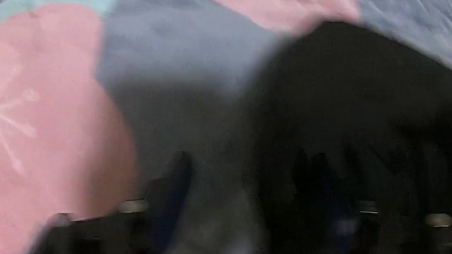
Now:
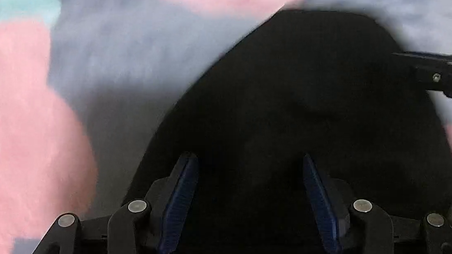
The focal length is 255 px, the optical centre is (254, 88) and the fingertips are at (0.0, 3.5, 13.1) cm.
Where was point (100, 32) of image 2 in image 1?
[151, 28]
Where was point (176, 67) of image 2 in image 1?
[224, 72]
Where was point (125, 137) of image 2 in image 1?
[166, 137]
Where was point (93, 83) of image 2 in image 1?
[139, 79]
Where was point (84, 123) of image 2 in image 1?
[125, 118]
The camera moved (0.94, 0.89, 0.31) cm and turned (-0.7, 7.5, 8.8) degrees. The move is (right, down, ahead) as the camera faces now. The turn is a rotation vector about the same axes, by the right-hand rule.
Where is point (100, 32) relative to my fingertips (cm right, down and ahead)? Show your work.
Match in image 1: (151, 28)
Lens distortion: too large to triangulate
Depth ≈ 16.3 cm
Right of the camera ≈ -11.6 cm
Down from the camera ≈ -4.2 cm
From the fingertips = (right, down, depth) − fingertips = (-11.6, -4.2, 16.3) − (0.0, 3.5, 13.1) = (-11.6, -7.7, 3.2) cm
Would the fingertips close on that exact spot? no
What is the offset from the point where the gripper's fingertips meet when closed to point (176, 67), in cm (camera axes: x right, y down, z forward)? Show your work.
Match in image 1: (224, 72)
Lens distortion: too large to triangulate
Depth ≈ 17.3 cm
Right of the camera ≈ -5.5 cm
Down from the camera ≈ -1.5 cm
From the fingertips = (right, down, depth) − fingertips = (-5.5, -1.5, 17.3) − (0.0, 3.5, 13.1) = (-5.5, -5.0, 4.2) cm
Would the fingertips close on that exact spot? no
